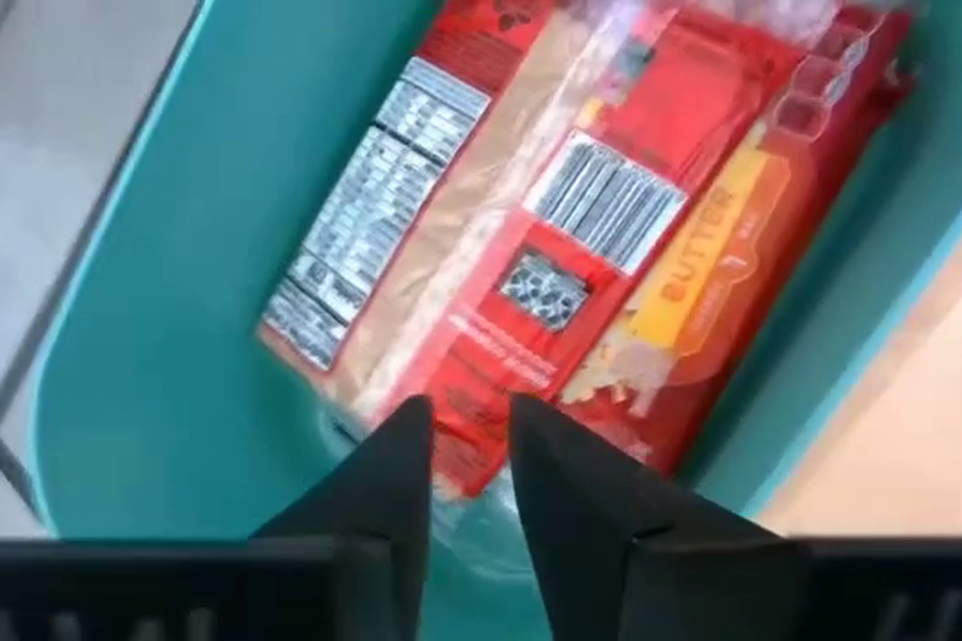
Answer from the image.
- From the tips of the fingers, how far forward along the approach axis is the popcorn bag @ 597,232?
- around 0.072 metres
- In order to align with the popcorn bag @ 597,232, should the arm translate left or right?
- right
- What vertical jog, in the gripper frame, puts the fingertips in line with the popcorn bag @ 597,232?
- up: 0.024 metres
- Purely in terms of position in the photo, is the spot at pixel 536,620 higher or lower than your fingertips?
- lower
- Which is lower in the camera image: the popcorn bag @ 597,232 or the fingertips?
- the fingertips
